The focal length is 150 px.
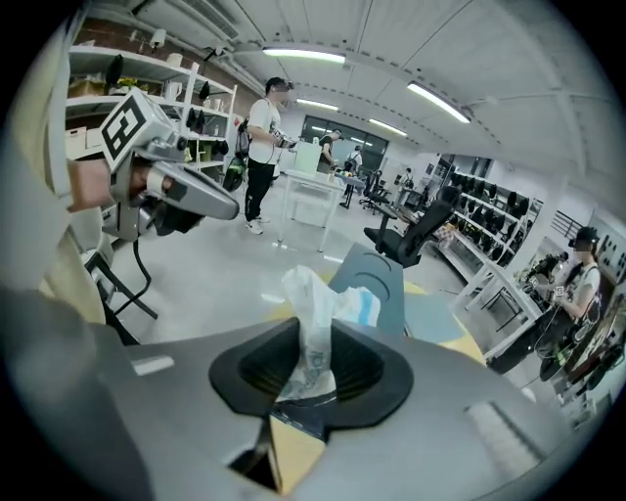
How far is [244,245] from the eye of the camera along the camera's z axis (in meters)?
1.494

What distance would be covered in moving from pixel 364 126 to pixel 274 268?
5.425 m

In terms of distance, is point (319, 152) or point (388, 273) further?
point (319, 152)

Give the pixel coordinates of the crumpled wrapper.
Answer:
(314, 314)

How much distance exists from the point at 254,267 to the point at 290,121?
533.7 cm

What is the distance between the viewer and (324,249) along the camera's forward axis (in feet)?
5.935

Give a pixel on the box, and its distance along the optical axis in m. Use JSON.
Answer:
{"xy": [377, 284], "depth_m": 0.282}

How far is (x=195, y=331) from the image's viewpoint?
68.9cm

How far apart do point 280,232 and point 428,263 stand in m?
2.495

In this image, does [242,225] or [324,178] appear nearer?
[324,178]

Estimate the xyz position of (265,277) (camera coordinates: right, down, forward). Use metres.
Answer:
(-0.435, 0.264, 1.226)

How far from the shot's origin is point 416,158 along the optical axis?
432.8 centimetres

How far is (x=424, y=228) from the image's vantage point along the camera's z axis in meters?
1.029

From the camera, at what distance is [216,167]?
7.461 ft

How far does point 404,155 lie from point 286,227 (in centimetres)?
527.0

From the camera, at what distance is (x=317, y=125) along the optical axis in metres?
4.160

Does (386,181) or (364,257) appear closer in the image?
(364,257)

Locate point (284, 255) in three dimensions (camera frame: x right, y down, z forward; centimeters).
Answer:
(-33.1, 9.3, 151.7)

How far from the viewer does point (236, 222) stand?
1815mm
